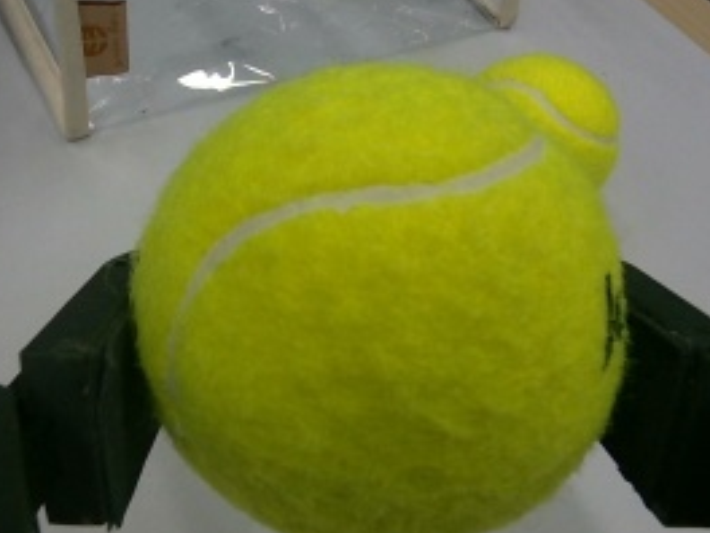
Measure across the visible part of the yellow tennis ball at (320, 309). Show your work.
True size ≈ 5.9 cm
Endpoints: (133, 309), (625, 309)
Apparent size = 625 - 133 = 492 px
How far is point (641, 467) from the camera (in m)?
0.077
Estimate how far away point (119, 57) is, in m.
0.227
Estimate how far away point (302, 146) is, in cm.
6.2
